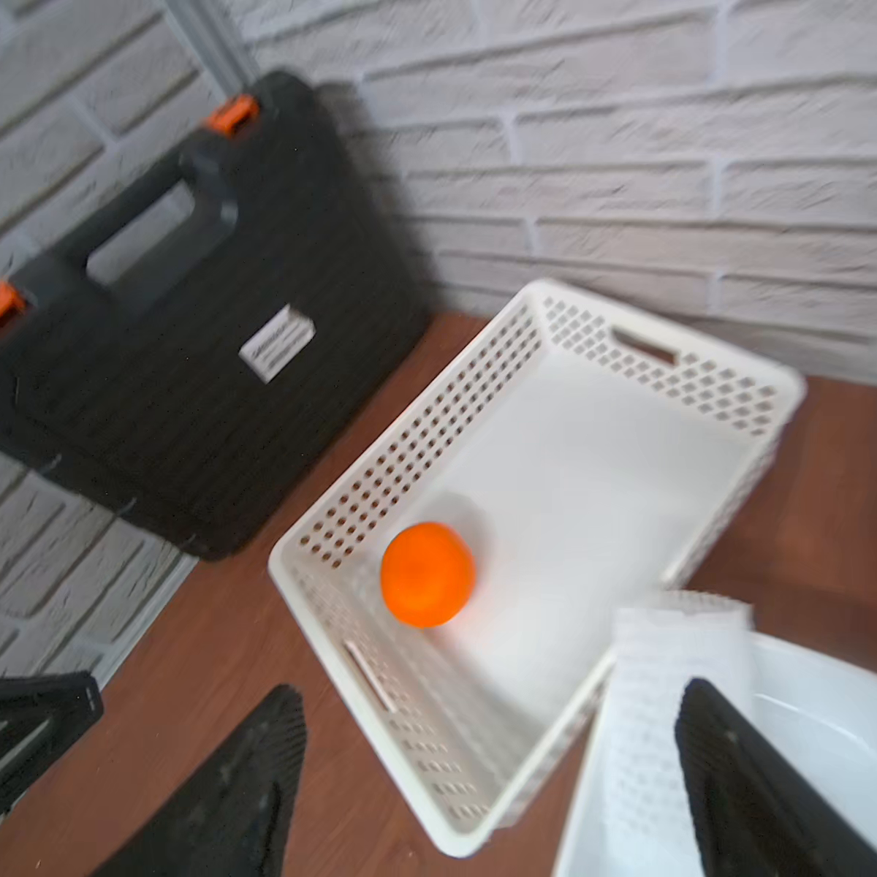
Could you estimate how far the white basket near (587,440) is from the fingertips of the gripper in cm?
The white basket near (587,440) sits 36.3 cm from the gripper's fingertips.
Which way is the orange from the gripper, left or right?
To grasp the orange, the jaws have to slide left.
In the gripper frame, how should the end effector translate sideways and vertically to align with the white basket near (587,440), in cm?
The sideways and vertical offset from the gripper's axis to the white basket near (587,440) is 8.2 cm right and 11.8 cm down.
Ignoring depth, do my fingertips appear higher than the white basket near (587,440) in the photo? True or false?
False.
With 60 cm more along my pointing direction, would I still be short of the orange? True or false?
false
